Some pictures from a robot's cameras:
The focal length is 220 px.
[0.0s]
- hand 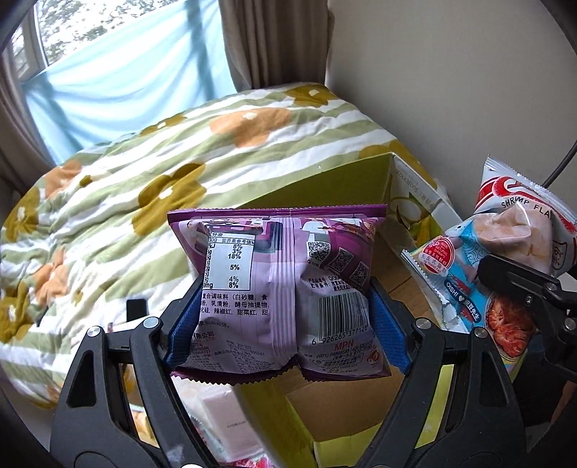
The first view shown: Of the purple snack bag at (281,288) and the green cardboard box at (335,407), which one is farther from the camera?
The green cardboard box lies farther out.
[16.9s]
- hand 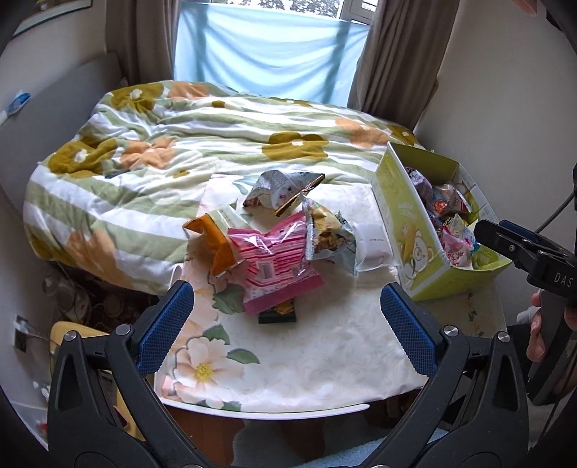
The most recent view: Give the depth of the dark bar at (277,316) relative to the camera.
Maybe 29.3 cm.
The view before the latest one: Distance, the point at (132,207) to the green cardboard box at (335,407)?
~75.4 cm
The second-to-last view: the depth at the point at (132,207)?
Maybe 60.3 cm.
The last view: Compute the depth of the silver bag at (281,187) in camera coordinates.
36.0 cm.
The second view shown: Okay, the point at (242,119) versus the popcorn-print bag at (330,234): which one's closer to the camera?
Going with the popcorn-print bag at (330,234).
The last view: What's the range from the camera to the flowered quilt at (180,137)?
It's roughly 84.3 cm from the lens.
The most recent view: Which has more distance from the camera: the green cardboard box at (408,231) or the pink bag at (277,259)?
Probably the green cardboard box.
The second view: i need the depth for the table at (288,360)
About 25.8 cm.
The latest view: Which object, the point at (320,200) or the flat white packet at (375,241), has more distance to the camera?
That's the point at (320,200).
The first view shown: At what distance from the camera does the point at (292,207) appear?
It's about 23.6 cm away.
